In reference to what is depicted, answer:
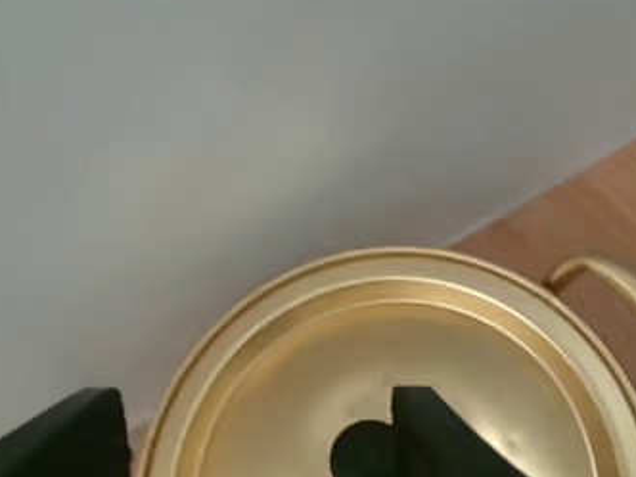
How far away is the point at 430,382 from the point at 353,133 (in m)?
0.090

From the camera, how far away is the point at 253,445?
25.5cm

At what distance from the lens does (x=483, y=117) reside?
29.5 cm

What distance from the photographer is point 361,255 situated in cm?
27.4

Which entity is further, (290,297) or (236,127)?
(290,297)

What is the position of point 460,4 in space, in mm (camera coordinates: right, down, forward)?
(46, -76, 239)

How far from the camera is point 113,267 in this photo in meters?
0.258

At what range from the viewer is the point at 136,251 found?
0.844 feet

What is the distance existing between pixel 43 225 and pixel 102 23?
2.81 inches

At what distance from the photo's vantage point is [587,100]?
32.2 cm

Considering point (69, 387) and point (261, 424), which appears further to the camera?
point (69, 387)

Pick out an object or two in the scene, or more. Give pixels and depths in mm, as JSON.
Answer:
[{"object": "lid", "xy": [477, 370], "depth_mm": 249}]

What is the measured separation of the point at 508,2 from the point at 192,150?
11.7 cm

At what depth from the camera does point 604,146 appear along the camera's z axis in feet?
1.192

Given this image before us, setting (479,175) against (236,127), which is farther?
(479,175)

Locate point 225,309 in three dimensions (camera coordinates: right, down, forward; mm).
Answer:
(-39, 30, 314)

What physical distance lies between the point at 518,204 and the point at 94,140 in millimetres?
222

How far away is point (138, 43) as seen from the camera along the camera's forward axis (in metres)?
0.193
